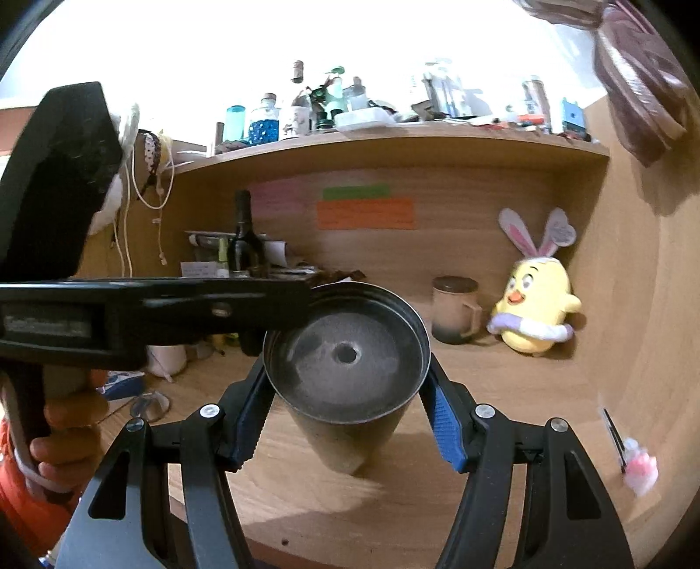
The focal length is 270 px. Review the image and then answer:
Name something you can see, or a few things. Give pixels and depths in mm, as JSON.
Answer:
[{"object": "wooden desk", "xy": [503, 394], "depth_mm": 321}]

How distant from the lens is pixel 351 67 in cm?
47.1

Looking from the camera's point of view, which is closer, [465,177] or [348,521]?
[348,521]

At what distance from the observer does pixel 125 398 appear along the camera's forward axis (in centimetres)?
29.4

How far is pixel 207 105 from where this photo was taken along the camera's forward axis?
56.7 centimetres

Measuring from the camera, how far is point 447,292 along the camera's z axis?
46.3cm

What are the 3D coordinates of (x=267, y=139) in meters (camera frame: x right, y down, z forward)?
(-0.123, -0.242, 0.374)

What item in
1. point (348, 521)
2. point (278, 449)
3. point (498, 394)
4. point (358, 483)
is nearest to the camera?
point (348, 521)

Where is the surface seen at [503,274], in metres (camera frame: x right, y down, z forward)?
(0.340, -0.033, 0.506)

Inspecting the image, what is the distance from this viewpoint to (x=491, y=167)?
17.50 inches

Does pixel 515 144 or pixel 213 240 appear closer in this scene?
pixel 515 144

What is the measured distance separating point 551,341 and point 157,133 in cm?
78.0

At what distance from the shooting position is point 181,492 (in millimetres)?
174

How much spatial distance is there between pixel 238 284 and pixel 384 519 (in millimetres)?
228

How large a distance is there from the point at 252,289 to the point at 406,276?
50.6cm

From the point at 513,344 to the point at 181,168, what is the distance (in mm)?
674

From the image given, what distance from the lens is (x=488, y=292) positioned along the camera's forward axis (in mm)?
526

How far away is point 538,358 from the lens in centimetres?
39.1
